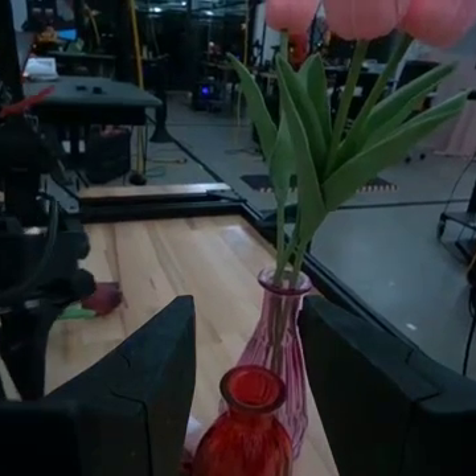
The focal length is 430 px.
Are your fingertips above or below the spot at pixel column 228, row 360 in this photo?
In the photo, the fingertips are above the spot at pixel column 228, row 360.
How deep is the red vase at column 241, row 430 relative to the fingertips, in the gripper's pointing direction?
0.089 m from the fingertips.
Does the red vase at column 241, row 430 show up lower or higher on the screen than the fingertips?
The red vase at column 241, row 430 is lower in the photo.
